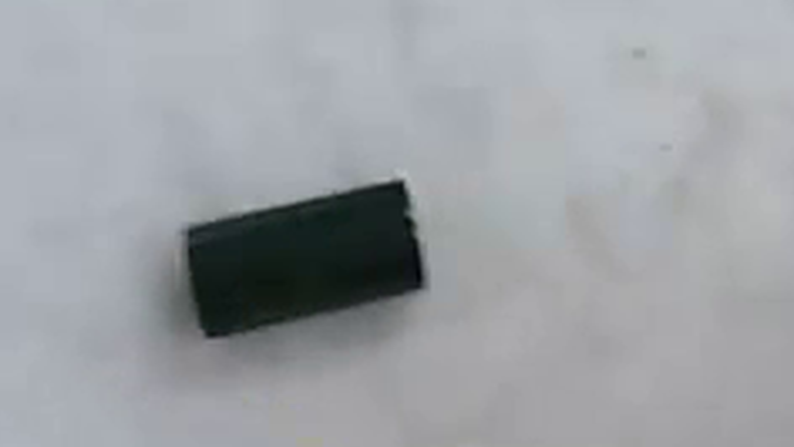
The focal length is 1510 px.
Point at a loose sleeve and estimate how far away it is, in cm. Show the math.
Pixel: (301, 260)
Edge pixels: (190, 285), (419, 232)
Span in the image = √((419 − 190)² + (285 − 232)²) = 235 px
Real span ≈ 3.9 cm
Distance = focal length × real span ÷ span in the image = 1510 × 3.9 ÷ 235 = 25.1 cm
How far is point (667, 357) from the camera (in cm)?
25.6
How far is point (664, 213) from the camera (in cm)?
26.3
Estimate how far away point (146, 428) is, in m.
0.257
